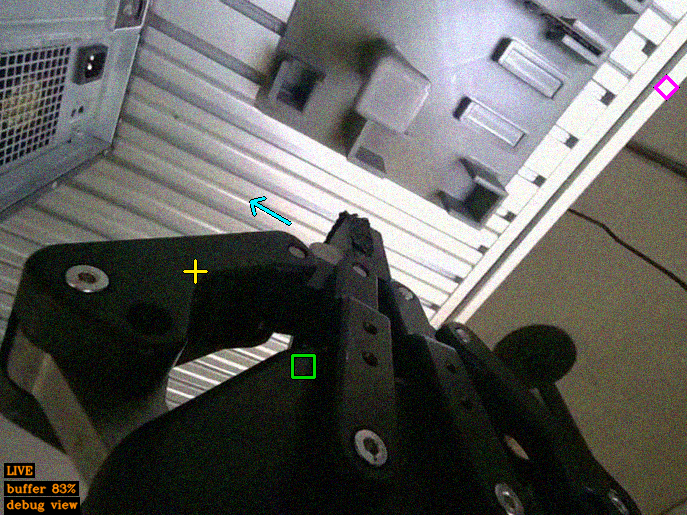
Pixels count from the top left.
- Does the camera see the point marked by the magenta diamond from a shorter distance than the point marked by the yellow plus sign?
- no
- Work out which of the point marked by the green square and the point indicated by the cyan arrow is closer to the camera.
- the point marked by the green square
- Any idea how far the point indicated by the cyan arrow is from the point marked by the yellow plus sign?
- 0.31 m
